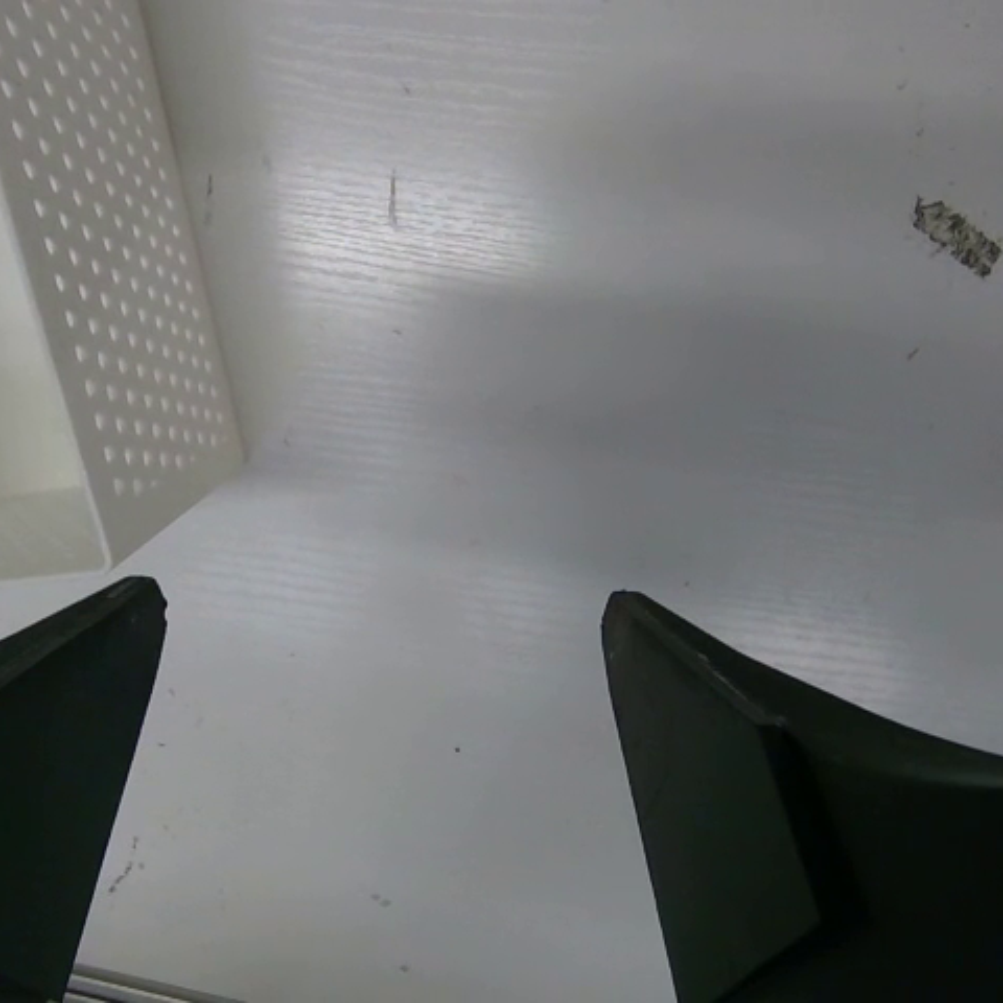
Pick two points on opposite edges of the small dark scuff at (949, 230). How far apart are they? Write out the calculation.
Physical size ~ 3.0 cm
Opposite edges: (915, 205), (994, 264)
Size in pixels = sqrt((994 - 915)**2 + (264 - 205)**2) = 99 px
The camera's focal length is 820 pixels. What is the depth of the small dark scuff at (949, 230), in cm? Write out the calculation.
Depth = focal length * physical size / size in pixels = 820 * 3.0 / 99 = 24.8 cm
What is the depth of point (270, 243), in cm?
28.1
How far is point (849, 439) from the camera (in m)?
0.271
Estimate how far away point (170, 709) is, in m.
0.353
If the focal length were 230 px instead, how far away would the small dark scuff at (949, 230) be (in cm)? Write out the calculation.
Depth = focal length * physical size / size in pixels = 230 * 3.0 / 99 = 7.0 cm
